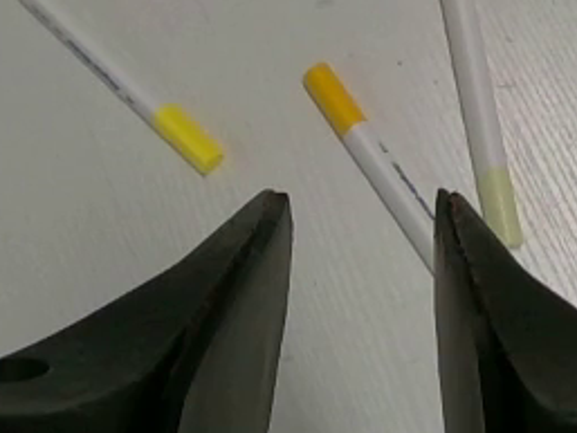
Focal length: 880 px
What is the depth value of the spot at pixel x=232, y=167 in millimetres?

around 357 mm

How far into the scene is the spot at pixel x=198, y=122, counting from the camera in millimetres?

around 362 mm

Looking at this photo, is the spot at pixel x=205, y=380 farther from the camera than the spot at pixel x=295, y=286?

no

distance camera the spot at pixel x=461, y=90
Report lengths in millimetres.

around 344 mm

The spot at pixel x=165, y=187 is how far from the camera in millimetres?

around 360 mm

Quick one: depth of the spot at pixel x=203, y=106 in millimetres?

around 363 mm

